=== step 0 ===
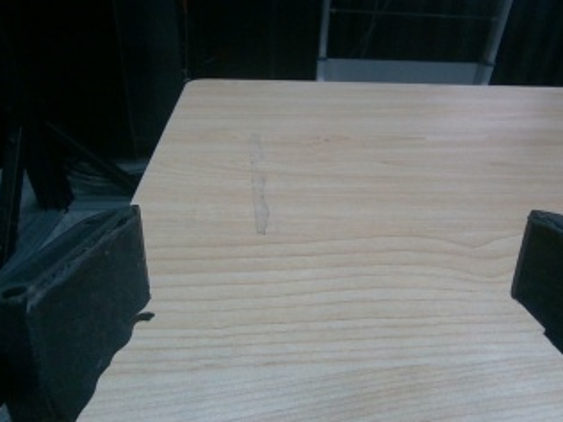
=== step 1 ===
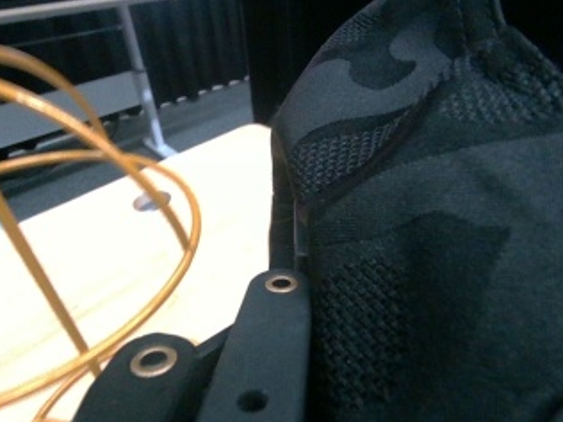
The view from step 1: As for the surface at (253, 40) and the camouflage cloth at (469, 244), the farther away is the surface at (253, 40).
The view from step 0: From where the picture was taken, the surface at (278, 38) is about 1.55 metres away.
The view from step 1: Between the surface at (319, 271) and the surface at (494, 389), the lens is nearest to the surface at (494, 389).
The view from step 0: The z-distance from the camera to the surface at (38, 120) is 1.16 metres.
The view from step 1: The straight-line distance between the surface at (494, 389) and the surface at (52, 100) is 1.86 metres.
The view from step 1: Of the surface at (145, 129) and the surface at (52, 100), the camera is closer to the surface at (52, 100).
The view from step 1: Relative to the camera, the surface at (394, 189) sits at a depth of 0.07 metres.
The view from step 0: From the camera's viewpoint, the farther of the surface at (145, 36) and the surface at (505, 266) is the surface at (145, 36).
